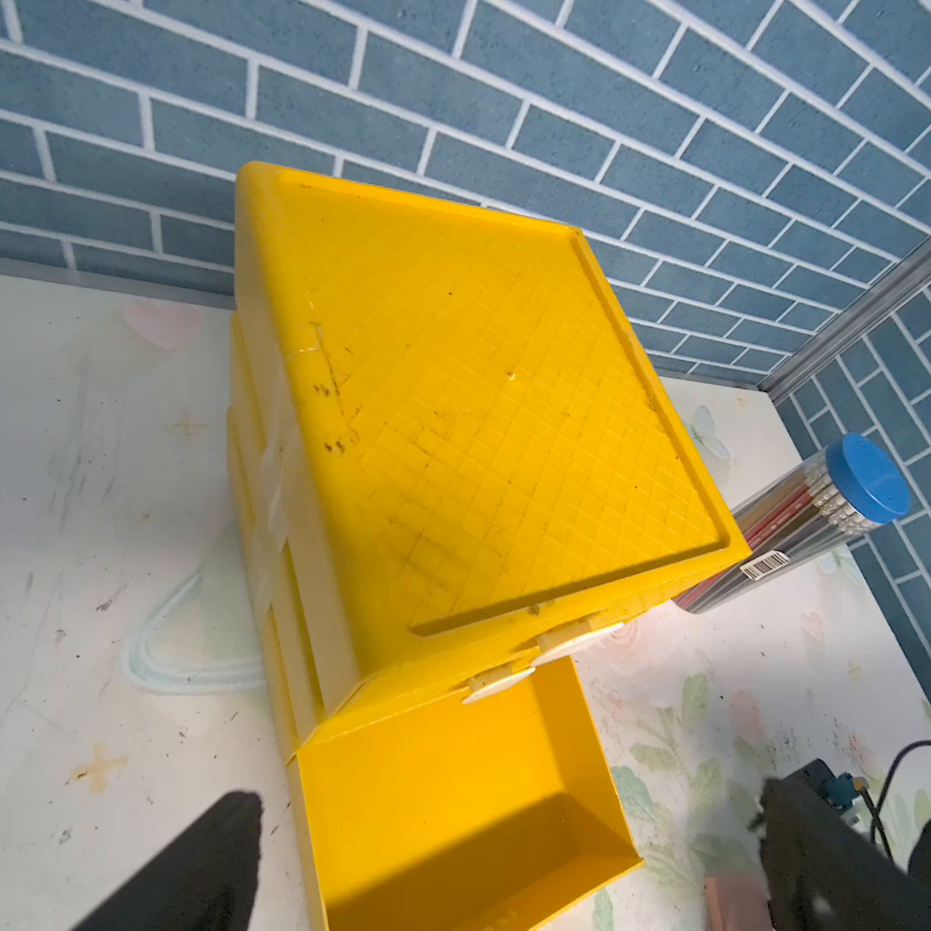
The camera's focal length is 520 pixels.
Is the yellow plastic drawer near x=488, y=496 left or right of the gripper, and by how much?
left: 0.8 cm

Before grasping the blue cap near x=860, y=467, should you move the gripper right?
yes

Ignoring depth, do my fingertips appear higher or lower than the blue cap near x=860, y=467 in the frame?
lower

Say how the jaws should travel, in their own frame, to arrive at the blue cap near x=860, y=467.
right: 25.6 cm, down: 6.5 cm, forward: 28.5 cm

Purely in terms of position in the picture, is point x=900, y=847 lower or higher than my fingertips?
lower

